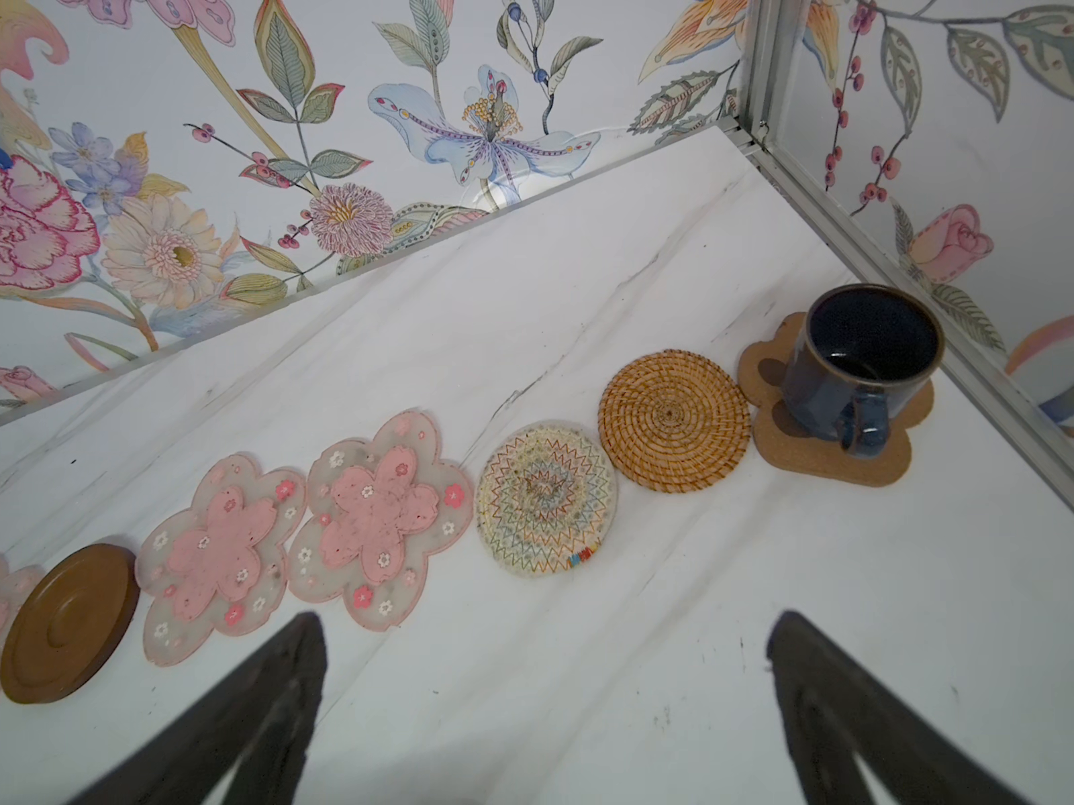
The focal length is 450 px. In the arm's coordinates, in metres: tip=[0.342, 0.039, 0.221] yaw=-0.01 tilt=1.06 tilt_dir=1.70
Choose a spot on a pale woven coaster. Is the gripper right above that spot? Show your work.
Pale woven coaster: at (673, 406)
Where the gripper would land: (625, 674)
Offset right in the picture ≈ 0.054 m
Offset up in the picture ≈ 0.159 m
Picture right, in the arm's axes = (cos(yaw), sin(yaw)) = (cos(-0.01), sin(-0.01)) = (1.000, -0.010)
Picture up, in the arm's axes = (-sin(yaw), cos(yaw)) = (0.010, 1.000)
Move = offset right · picture right + offset up · picture up = 0.054 · (1.000, -0.010) + 0.159 · (0.010, 1.000) = (0.056, 0.158) m
Goal = tip + move = (0.342, 0.039) + (0.056, 0.158) = (0.398, 0.197) m
Distance to move = √(0.056² + 0.158²) = 0.168 m
Lined up (within 0.02 m)? 0.168 ≥ 0.02, so no
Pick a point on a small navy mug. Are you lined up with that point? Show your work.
Small navy mug: at (870, 342)
Where the gripper would land: (625, 674)
Offset right in the picture ≈ 0.169 m
Offset up in the picture ≈ 0.156 m
Picture right, in the arm's axes = (cos(yaw), sin(yaw)) = (cos(-0.01), sin(-0.01)) = (1.000, -0.010)
Picture up, in the arm's axes = (-sin(yaw), cos(yaw)) = (0.010, 1.000)
Move = offset right · picture right + offset up · picture up = 0.169 · (1.000, -0.010) + 0.156 · (0.010, 1.000) = (0.171, 0.154) m
Goal = tip + move = (0.342, 0.039) + (0.171, 0.154) = (0.513, 0.193) m
Distance to move = √(0.171² + 0.154²) = 0.230 m
Lined up (within 0.02 m)? 0.230 ≥ 0.02, so no
